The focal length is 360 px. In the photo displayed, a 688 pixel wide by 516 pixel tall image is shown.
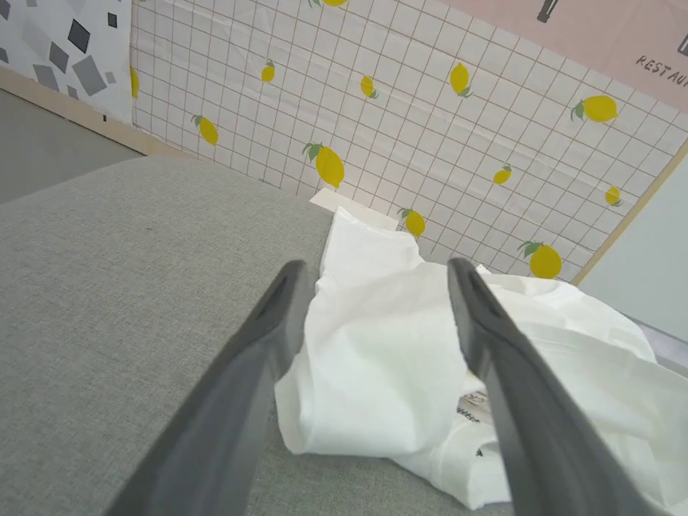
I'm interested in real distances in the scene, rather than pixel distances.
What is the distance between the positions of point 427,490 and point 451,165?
75.0 centimetres

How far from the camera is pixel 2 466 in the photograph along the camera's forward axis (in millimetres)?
143

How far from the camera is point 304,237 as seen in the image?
0.342 meters

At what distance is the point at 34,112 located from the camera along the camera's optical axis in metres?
1.052

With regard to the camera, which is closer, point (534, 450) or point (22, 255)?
point (534, 450)

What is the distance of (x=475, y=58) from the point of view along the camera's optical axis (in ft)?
2.302

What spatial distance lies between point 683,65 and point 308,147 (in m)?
0.794

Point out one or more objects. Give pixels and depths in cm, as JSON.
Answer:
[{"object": "printed lemon-tile backdrop panel", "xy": [408, 142], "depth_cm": 82.4}, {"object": "grey cloth-covered counter", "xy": [79, 287], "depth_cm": 22.7}]

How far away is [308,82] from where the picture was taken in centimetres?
81.9

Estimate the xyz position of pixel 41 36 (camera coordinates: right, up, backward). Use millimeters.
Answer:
(-823, 600, -941)

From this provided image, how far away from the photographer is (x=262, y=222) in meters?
0.344

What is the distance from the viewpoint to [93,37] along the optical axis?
902mm

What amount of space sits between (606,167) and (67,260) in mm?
914

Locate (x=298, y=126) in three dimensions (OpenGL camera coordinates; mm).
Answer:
(-115, 328, -882)

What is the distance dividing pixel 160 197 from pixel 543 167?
29.97 inches

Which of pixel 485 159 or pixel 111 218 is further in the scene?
pixel 485 159

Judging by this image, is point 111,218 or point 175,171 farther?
point 175,171

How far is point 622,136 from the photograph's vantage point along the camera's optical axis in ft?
2.263
